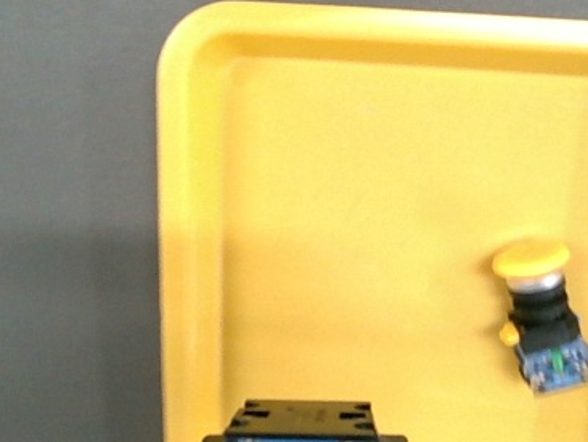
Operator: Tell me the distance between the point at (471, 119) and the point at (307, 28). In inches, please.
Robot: 3.8 in
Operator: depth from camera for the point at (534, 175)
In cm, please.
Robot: 32.2 cm
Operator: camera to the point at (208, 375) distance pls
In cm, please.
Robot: 35.4 cm
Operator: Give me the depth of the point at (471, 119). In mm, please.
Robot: 321 mm
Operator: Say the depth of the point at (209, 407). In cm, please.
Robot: 36.0 cm
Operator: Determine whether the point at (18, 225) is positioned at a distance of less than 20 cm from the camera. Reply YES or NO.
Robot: NO
